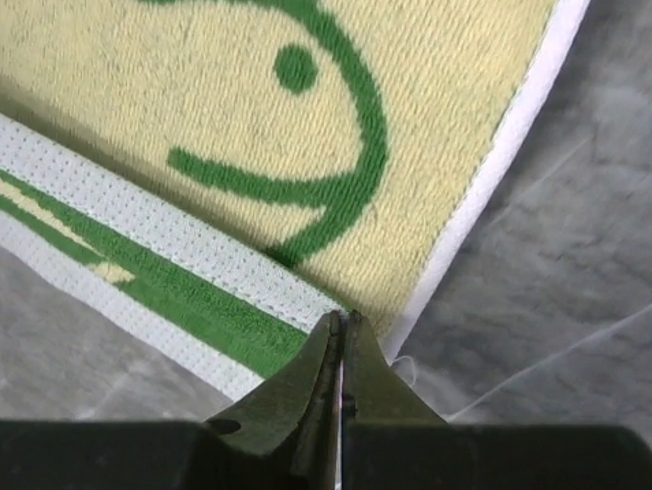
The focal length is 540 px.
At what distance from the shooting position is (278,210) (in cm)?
15.0

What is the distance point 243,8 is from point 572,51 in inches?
3.07

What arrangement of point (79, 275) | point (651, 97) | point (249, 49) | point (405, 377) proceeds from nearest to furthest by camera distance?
1. point (651, 97)
2. point (249, 49)
3. point (405, 377)
4. point (79, 275)

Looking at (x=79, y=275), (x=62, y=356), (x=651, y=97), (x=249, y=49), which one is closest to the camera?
(x=651, y=97)

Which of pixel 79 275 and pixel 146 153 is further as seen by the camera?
pixel 79 275

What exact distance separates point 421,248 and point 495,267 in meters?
0.020

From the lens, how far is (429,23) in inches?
4.67

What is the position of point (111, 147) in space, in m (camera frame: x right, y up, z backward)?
(-0.064, 0.029, -0.167)

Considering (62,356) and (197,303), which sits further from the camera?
(62,356)

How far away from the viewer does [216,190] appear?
0.512 ft

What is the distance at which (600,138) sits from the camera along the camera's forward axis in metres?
0.118

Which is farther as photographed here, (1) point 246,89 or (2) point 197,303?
(2) point 197,303

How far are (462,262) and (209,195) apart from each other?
7.4 centimetres

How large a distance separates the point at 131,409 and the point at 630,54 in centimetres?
20.9

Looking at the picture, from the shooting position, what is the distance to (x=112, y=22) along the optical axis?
0.498 ft

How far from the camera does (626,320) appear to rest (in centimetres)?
12.9

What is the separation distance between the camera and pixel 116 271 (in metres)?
0.187

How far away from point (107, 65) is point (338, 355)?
0.107 m

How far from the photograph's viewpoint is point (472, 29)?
116 mm

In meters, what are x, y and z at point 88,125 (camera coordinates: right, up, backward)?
(-0.072, 0.036, -0.168)

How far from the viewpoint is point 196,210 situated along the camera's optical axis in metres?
0.161

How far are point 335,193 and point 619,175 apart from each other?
0.225 feet

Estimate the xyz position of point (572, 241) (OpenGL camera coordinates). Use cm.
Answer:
(6.1, 0.1, -12.8)
